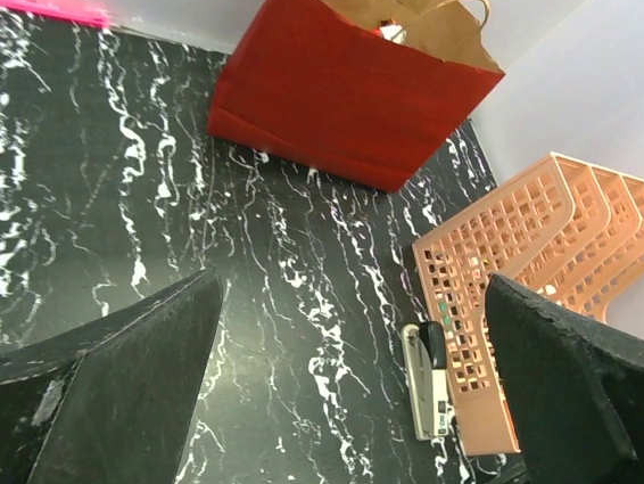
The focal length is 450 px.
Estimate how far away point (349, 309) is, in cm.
61.0
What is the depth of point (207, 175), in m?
0.58
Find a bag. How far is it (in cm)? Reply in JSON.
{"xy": [339, 100], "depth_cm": 54.2}
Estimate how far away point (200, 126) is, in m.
0.61
